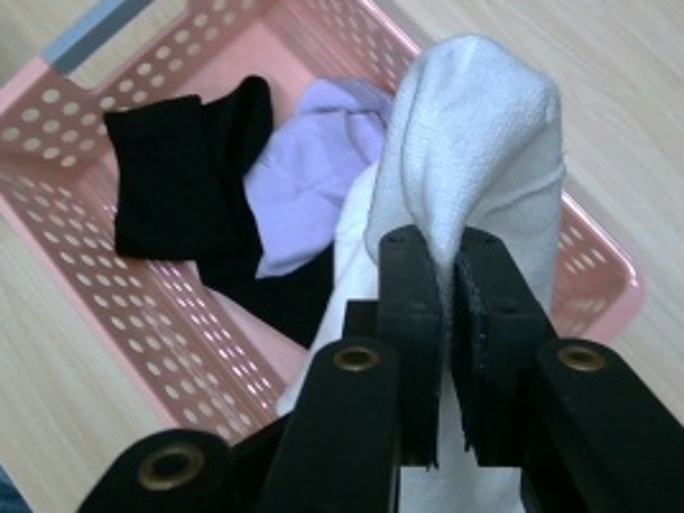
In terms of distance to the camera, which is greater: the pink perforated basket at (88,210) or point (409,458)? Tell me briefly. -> Looks like the pink perforated basket at (88,210).
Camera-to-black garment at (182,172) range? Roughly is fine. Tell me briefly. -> Looks like 33 centimeters.
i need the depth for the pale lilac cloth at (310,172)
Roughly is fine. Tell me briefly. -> 33 centimeters.
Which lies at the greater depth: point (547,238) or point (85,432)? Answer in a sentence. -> The more distant is point (85,432).
